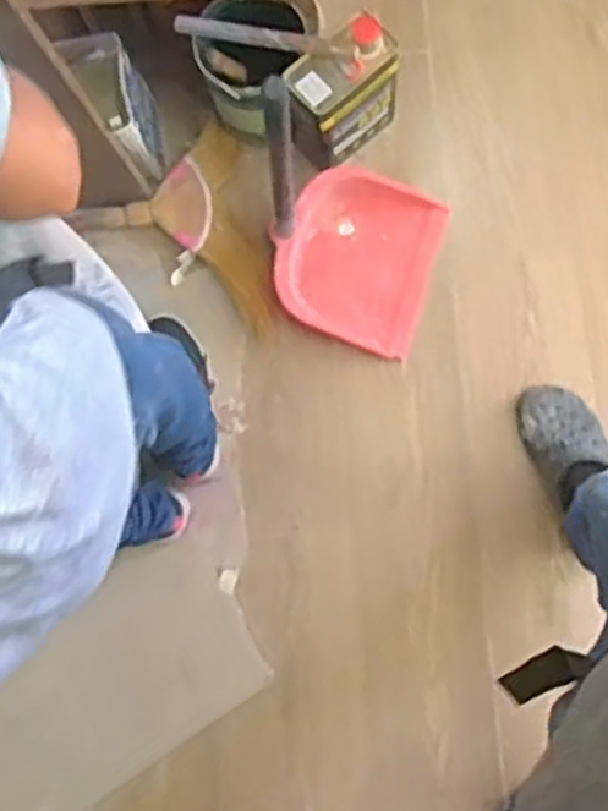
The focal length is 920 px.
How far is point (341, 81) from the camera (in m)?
1.440
